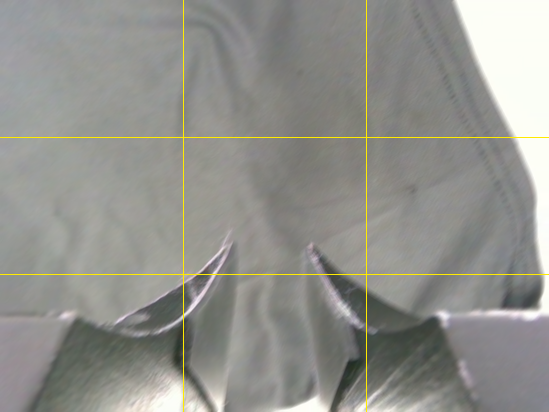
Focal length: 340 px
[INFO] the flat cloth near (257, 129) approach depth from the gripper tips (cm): 7
